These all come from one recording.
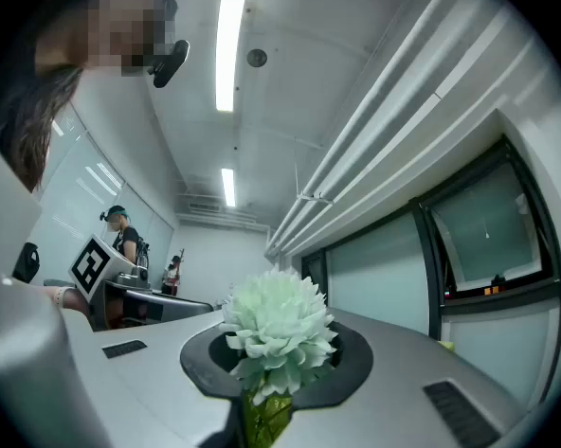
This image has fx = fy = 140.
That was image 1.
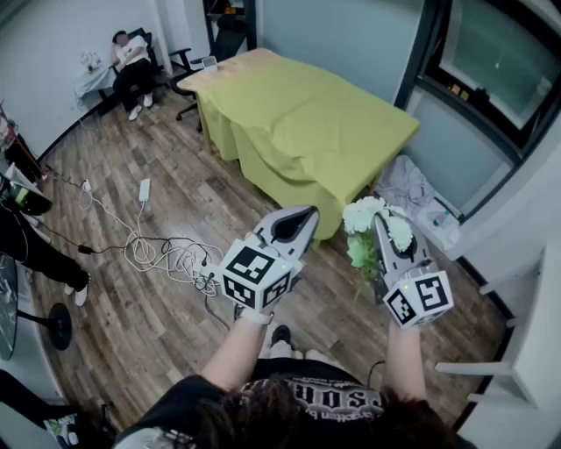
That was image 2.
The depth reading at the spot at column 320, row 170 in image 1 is 3.7 ft.
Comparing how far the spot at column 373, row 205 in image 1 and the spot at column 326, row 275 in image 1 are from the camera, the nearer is the spot at column 373, row 205 in image 1.
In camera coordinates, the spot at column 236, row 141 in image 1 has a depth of 7.2 ft.
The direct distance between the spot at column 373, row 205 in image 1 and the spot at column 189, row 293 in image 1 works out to 13.6 ft.
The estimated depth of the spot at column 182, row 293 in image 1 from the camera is 9.8 ft.
